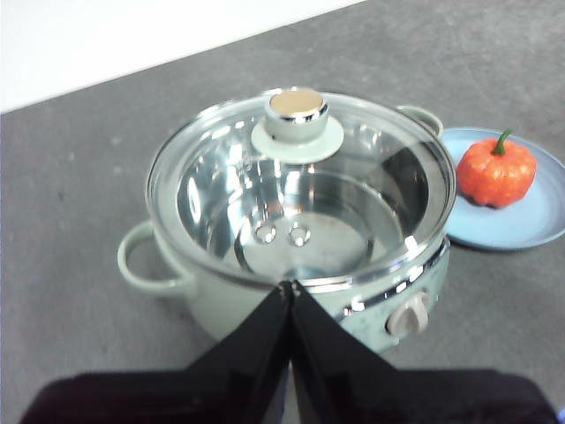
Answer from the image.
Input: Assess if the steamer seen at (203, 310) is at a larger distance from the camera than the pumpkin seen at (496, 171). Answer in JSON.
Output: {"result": false}
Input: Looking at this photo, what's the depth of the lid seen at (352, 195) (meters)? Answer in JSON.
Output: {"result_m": 0.389}
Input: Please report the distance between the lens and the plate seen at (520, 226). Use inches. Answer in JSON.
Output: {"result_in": 17.1}
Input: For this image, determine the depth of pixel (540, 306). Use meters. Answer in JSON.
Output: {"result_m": 0.376}
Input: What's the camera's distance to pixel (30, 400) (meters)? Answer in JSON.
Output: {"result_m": 0.348}
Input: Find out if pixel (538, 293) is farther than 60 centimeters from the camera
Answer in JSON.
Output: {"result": false}
